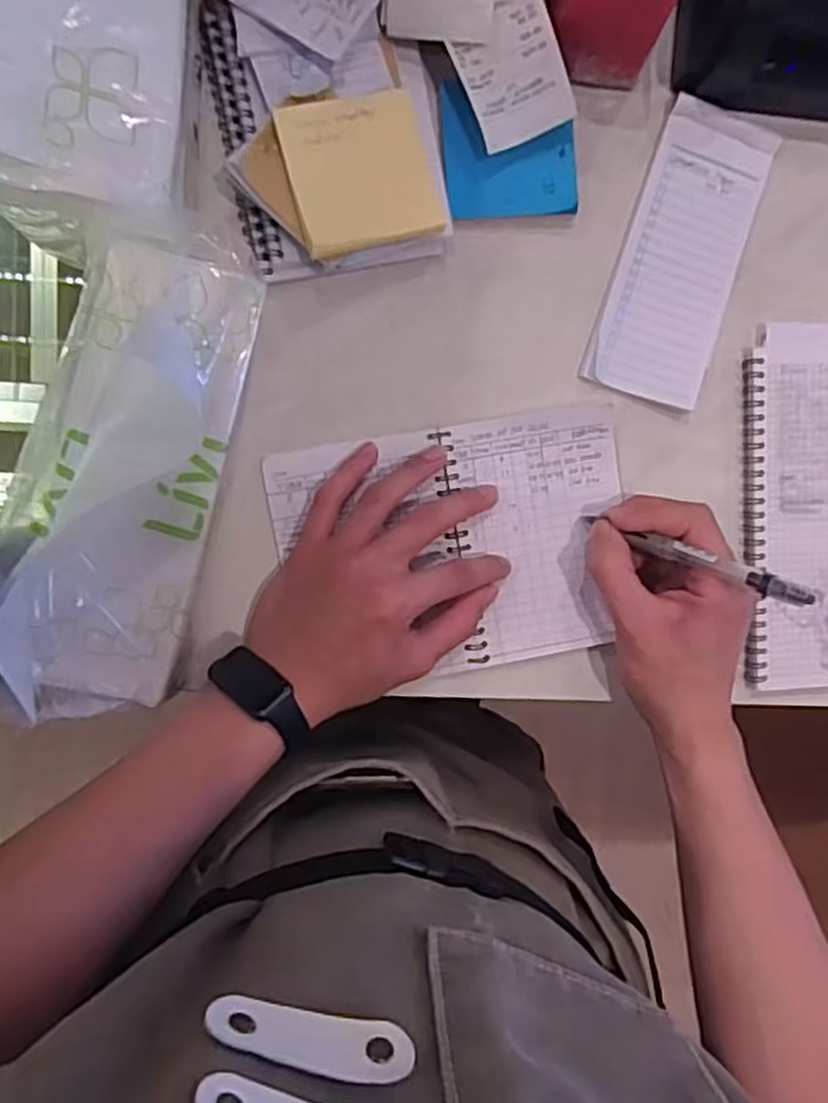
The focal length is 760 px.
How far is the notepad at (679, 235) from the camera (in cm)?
45.4
